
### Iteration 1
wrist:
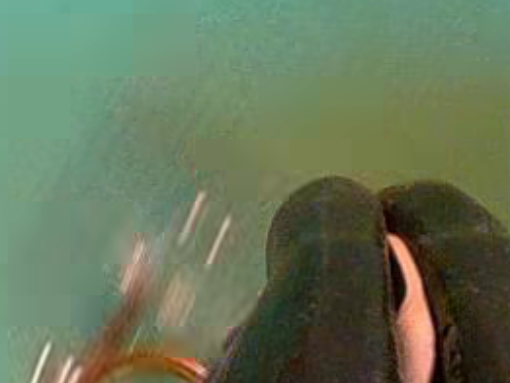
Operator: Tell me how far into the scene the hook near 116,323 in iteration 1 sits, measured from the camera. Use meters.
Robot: 0.138 m

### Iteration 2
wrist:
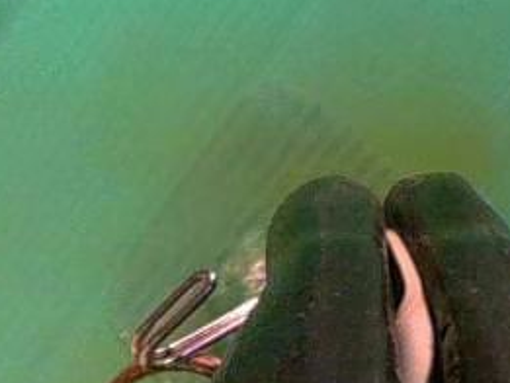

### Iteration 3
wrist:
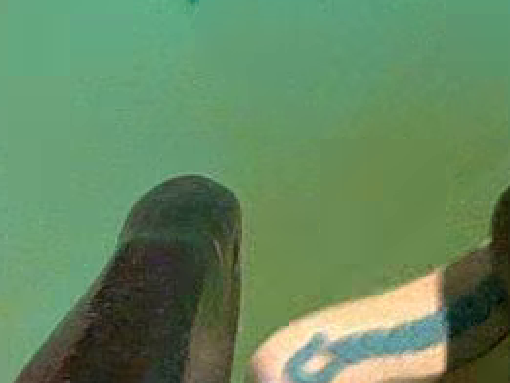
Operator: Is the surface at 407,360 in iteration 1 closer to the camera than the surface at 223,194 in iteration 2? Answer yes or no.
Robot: yes
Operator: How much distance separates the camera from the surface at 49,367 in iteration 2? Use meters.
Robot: 0.150 m
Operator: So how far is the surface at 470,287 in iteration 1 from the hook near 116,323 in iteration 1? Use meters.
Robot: 0.081 m
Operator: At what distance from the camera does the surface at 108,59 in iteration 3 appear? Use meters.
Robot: 0.191 m
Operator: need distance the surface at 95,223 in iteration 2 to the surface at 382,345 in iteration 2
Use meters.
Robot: 0.087 m
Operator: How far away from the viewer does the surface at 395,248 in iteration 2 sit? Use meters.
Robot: 0.083 m
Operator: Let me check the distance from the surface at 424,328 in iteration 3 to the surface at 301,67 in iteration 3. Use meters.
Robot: 0.071 m
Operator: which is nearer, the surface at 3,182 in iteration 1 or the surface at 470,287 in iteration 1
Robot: the surface at 470,287 in iteration 1
